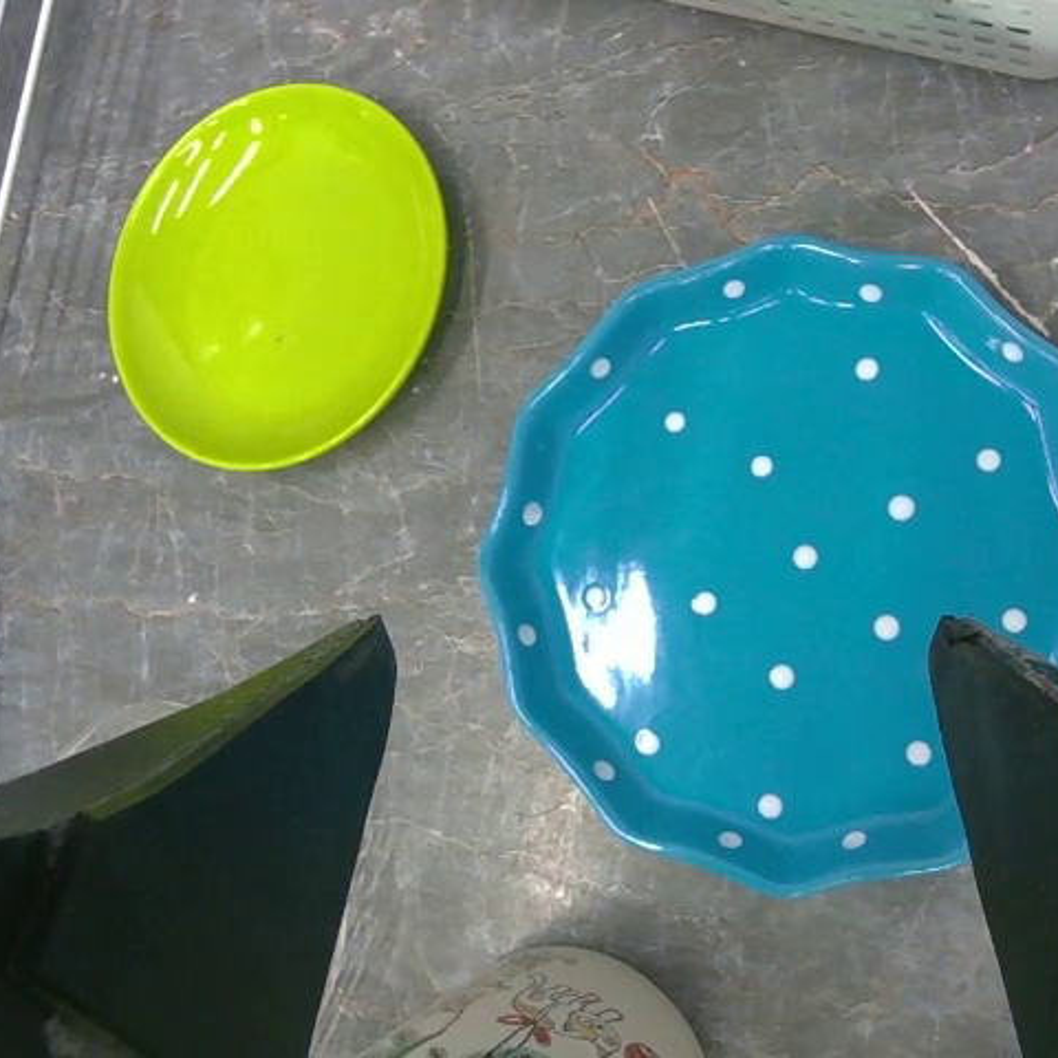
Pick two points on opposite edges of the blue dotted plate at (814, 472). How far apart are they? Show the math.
Real span ~ 19.1 cm
Edges: (599, 807), (1008, 315)
Span in pixels = sqrt((1008 - 599)**2 + (807 - 315)**2) = 640 px
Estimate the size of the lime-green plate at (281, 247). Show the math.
Real span ~ 15.0 cm
Edges: (210, 464), (345, 91)
Span in pixels = sqrt((345 - 210)**2 + (464 - 91)**2) = 397 px
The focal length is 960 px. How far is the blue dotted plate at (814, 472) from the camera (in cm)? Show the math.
Depth = focal length * real span / span in pixels = 960 * 19.1 / 640 = 28.6 cm
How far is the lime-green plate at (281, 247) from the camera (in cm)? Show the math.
Depth = focal length * real span / span in pixels = 960 * 15.0 / 397 = 36.3 cm
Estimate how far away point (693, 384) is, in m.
0.314
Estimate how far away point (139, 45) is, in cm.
41.3
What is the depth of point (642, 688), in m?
0.309
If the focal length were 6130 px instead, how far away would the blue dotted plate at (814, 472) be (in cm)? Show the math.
Depth = focal length * real span / span in pixels = 6130 * 19.1 / 640 = 182.9 cm
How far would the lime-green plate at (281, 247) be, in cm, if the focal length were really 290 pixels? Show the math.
Depth = focal length * real span / span in pixels = 290 * 15.0 / 397 = 11.0 cm
